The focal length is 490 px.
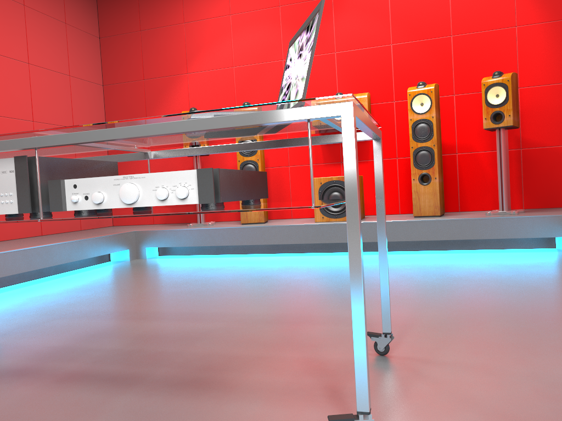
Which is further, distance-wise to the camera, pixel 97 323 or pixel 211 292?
pixel 211 292

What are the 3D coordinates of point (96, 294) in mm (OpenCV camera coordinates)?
(-1034, 470, 2732)

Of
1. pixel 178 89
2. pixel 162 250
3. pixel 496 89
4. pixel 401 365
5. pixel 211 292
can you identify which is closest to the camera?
pixel 401 365

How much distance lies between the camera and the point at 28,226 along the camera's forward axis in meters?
4.14

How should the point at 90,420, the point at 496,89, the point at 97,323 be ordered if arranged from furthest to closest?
the point at 496,89 > the point at 97,323 > the point at 90,420

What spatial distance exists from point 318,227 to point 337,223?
16 centimetres

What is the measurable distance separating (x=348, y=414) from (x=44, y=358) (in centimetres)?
115

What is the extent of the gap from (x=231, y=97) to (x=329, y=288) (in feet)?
9.16

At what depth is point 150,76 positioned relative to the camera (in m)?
4.99

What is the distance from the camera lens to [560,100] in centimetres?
391

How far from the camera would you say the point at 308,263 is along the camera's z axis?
339 cm

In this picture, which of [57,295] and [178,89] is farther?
[178,89]

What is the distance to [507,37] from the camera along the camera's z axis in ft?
13.1

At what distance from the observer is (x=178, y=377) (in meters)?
1.39

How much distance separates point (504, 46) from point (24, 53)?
4045mm

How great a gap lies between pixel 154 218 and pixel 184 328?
331 centimetres

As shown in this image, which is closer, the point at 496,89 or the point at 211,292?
the point at 211,292

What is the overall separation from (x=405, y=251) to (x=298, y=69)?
2.67m

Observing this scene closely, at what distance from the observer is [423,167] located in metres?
3.74

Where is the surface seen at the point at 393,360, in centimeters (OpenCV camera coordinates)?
(33, 44, 142)

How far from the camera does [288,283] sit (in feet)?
8.89

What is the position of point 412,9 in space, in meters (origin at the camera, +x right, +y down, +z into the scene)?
(1.14, -1.74, 4.21)

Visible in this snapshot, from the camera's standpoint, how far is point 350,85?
4399 mm
